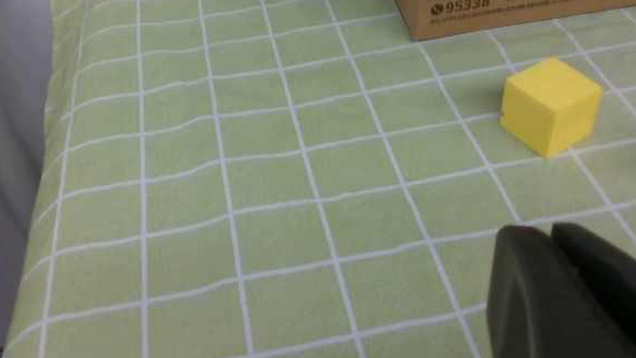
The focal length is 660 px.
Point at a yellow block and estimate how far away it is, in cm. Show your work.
Position in the image: (550, 106)
Edge pixels: (506, 79), (590, 132)
Size in pixels = √((590 - 506)² + (132 - 79)²) = 99 px
True size ≈ 5.7 cm
Distance from the camera = focal length × true size / size in pixels = 660 × 5.7 / 99 = 38.0 cm
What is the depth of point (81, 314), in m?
0.328
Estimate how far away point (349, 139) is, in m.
0.402
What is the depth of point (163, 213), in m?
0.371
